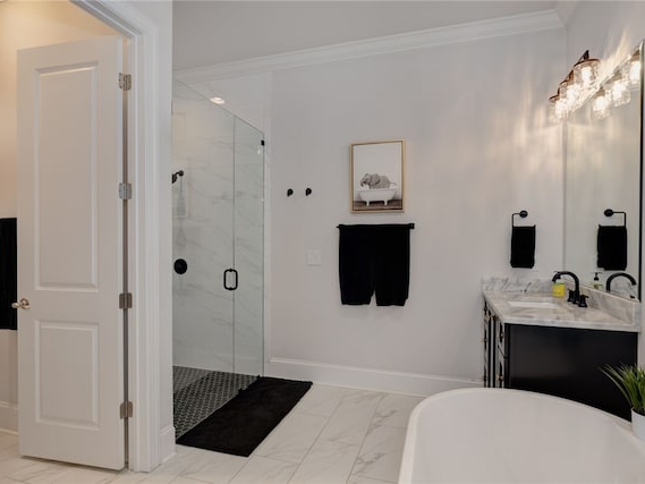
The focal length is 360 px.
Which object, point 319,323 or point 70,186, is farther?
point 319,323

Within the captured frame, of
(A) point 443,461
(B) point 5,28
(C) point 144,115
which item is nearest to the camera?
(A) point 443,461

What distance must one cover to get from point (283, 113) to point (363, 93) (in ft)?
2.37

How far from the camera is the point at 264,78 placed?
10.8 feet

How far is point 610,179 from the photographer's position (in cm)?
197

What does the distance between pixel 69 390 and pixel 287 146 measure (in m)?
2.32

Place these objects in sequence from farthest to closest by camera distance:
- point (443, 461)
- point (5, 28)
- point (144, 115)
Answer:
point (5, 28)
point (144, 115)
point (443, 461)

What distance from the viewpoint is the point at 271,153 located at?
10.7 ft

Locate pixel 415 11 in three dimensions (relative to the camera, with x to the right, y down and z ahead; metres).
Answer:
(0.66, -1.64, 2.59)

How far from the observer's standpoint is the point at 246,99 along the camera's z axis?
3337mm

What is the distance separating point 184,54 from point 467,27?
237 centimetres

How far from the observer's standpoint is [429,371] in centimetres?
287

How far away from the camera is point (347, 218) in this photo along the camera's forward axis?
3061mm

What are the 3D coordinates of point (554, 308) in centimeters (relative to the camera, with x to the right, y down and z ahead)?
(131, 38, 204)

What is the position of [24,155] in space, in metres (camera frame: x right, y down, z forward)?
(-1.61, -0.46, 1.95)

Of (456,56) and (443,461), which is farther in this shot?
(456,56)

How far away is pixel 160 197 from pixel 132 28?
2.74ft

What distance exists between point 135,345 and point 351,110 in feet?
7.75

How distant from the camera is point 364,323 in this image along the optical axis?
303 centimetres

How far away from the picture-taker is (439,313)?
286cm

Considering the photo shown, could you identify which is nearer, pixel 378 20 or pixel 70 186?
pixel 70 186

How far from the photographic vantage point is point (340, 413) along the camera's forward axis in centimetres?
256

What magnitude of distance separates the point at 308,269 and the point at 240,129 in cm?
132
